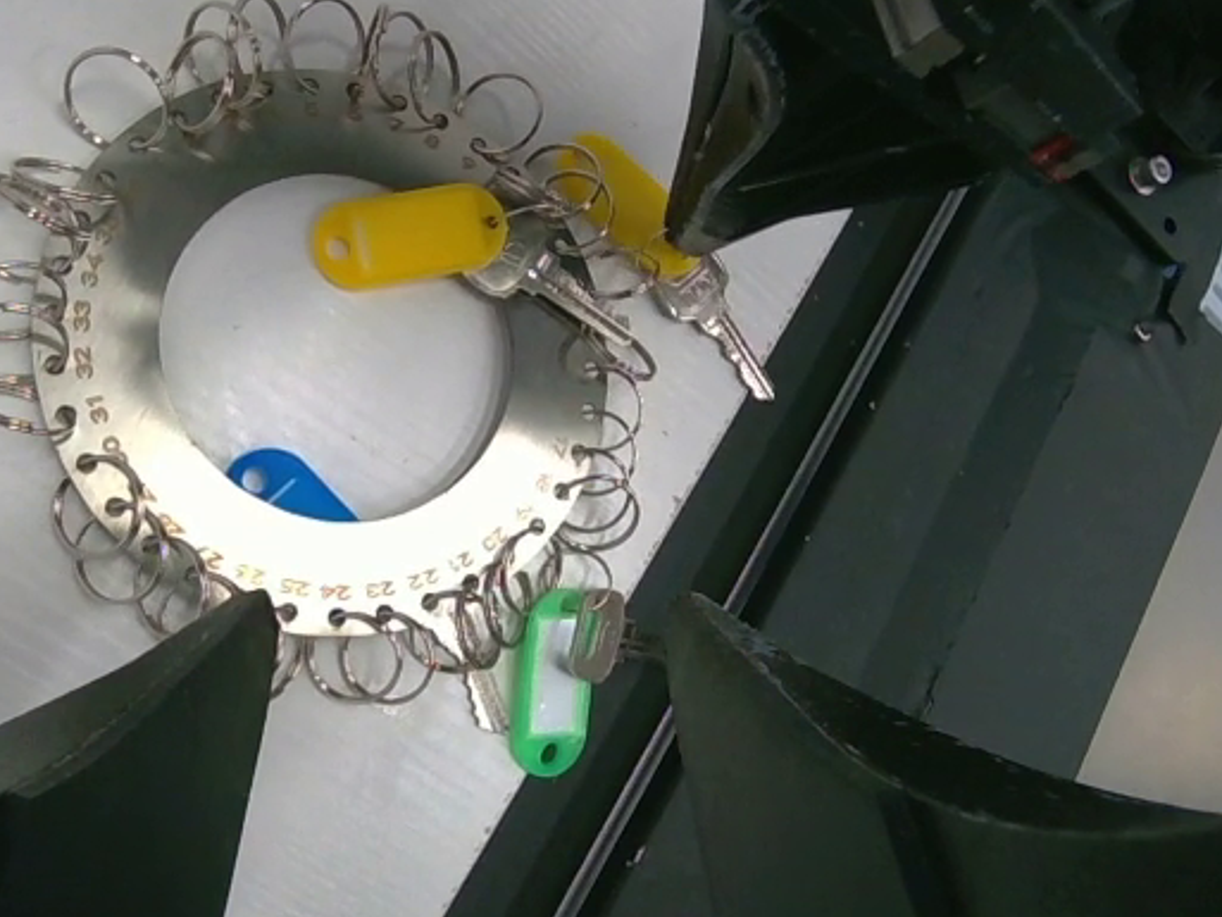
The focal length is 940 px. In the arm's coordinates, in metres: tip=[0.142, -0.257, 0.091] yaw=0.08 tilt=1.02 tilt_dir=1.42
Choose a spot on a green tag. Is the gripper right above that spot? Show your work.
Green tag: pixel (549, 725)
Where the gripper would land: (353, 604)
Gap right in the picture: about 0.052 m
Gap up in the picture: about -0.030 m
Picture right, in the arm's axes = (cos(yaw), sin(yaw)) = (cos(0.08), sin(0.08)) = (0.997, 0.080)
Picture up, in the arm's axes = (-sin(yaw), cos(yaw)) = (-0.080, 0.997)
Move = gap right * picture right + gap up * picture up = 0.052 * (0.997, 0.080) + (-0.030) * (-0.080, 0.997) = (0.054, -0.026) m
Target = tip + move = (0.142, -0.257) + (0.054, -0.026) = (0.196, -0.283) m
Length of the move = sqrt(0.054^2 + (-0.026)^2) = 0.060 m
Lined up (within 0.02 m)? 0.060 >= 0.02, so no
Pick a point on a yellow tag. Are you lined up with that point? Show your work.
Yellow tag: pixel (437, 232)
Where the gripper would land: (353, 604)
Gap right in the picture: about 0.018 m
Gap up in the picture: about 0.092 m
Picture right, in the arm's axes = (cos(yaw), sin(yaw)) = (cos(0.08), sin(0.08)) = (0.997, 0.080)
Picture up, in the arm's axes = (-sin(yaw), cos(yaw)) = (-0.080, 0.997)
Move = gap right * picture right + gap up * picture up = 0.018 * (0.997, 0.080) + 0.092 * (-0.080, 0.997) = (0.011, 0.093) m
Target = tip + move = (0.142, -0.257) + (0.011, 0.093) = (0.153, -0.164) m
Length of the move = sqrt(0.011^2 + 0.093^2) = 0.094 m
Lined up (within 0.02 m)? 0.094 >= 0.02, so no
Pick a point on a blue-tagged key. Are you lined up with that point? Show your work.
Blue-tagged key: pixel (272, 475)
Where the gripper would land: (353, 604)
Gap right in the picture: about -0.020 m
Gap up in the picture: about 0.031 m
Picture right, in the arm's axes = (cos(yaw), sin(yaw)) = (cos(0.08), sin(0.08)) = (0.997, 0.080)
Picture up, in the arm's axes = (-sin(yaw), cos(yaw)) = (-0.080, 0.997)
Move = gap right * picture right + gap up * picture up = -0.020 * (0.997, 0.080) + 0.031 * (-0.080, 0.997) = (-0.022, 0.029) m
Target = tip + move = (0.142, -0.257) + (-0.022, 0.029) = (0.120, -0.228) m
Length of the move = sqrt((-0.022)^2 + 0.029^2) = 0.036 m
Lined up (within 0.02 m)? 0.036 >= 0.02, so no
